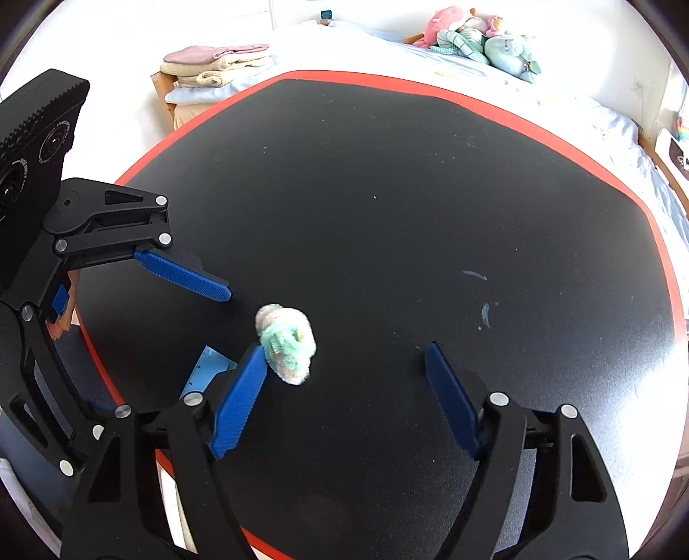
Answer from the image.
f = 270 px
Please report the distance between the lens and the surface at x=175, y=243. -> Roughly 16.8 cm.
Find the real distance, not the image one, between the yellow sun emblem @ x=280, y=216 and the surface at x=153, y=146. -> Not in this picture.
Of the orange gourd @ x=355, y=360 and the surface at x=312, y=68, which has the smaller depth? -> Not found.
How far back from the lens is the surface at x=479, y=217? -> Roughly 16.7 cm.
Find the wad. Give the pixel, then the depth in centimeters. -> x=287, y=343, 11.0 cm
